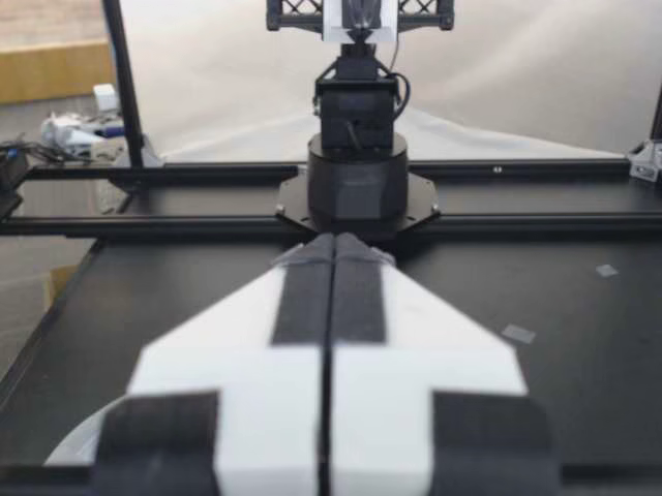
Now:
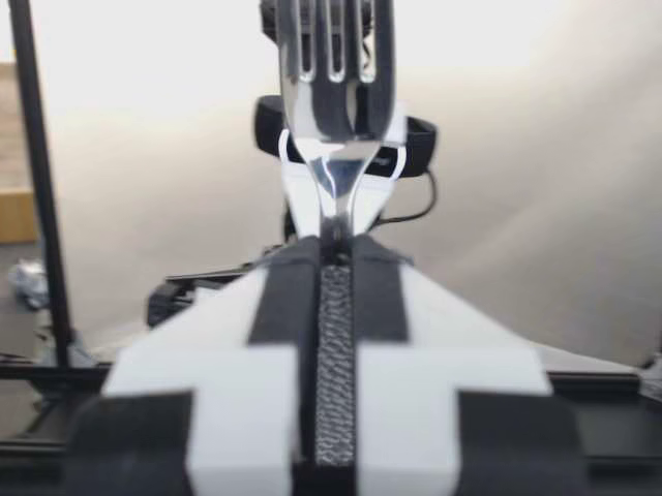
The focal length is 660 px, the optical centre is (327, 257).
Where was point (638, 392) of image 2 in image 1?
[629, 173]
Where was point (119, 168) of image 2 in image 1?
out of view
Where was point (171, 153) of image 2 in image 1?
out of view
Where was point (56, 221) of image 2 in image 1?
[122, 35]
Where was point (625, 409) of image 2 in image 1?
[615, 186]
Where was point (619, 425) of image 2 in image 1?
[608, 196]
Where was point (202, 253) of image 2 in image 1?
[245, 66]
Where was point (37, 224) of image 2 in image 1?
[107, 38]
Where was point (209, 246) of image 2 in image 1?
[251, 59]
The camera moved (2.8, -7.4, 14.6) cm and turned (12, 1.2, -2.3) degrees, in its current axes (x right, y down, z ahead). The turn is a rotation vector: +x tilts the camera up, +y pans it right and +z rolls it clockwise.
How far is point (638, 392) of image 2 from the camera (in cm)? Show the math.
Same point in image 1: (629, 173)
Lens distortion: small
Corrected for the turn = (629, 173) rotated by (-12, -1.2, 2.3) degrees = (612, 324)
Disparity in y = 324 - 392 = -68 px
Pixels from centre = 324 - 257 = 67 px
Depth = (focal length · move down - pixels from centre · move ahead) / disparity = (660 · (-7.4) - 67 · 14.6) / (-68) = (-4884 - 978.2) / (-68) = -5862.2 / (-68) = 86.2 cm
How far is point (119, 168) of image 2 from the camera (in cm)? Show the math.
Same point in image 1: out of view, so can't triangulate
Estimated depth ≈ 77.8 cm
